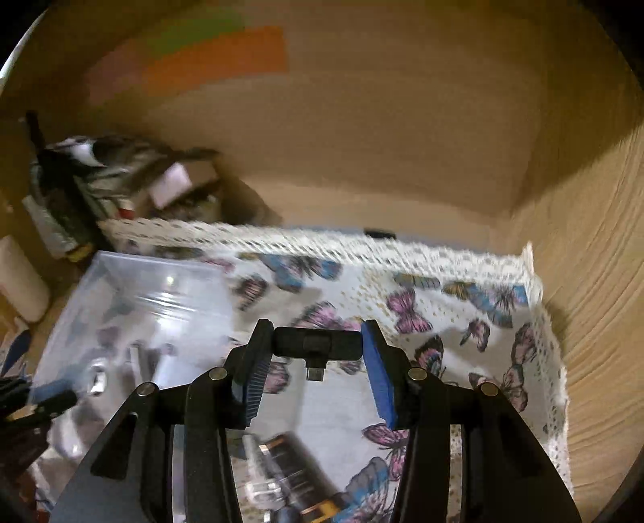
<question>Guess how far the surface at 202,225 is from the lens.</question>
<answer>Looks like 27.1 cm.</answer>
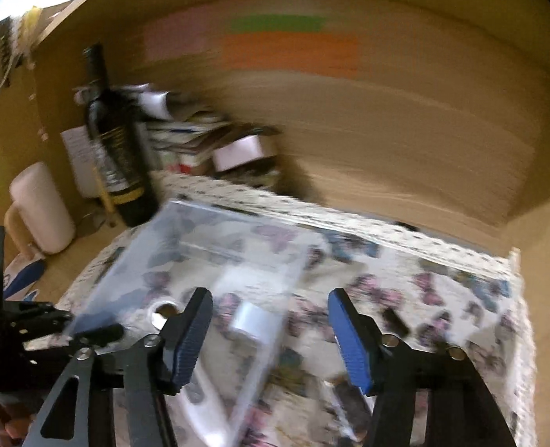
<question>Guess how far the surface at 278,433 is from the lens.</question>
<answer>Looks like 14.2 cm.</answer>
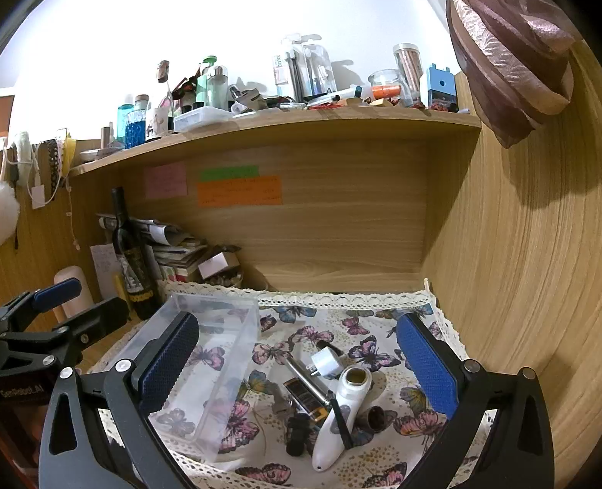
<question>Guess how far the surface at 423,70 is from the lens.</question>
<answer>Looks like 31.2 cm.</answer>
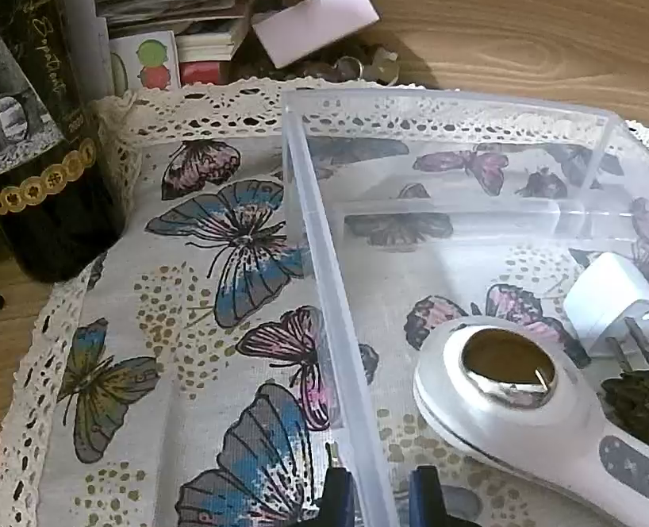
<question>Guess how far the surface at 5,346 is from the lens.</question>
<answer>Looks like 20.6 cm.</answer>
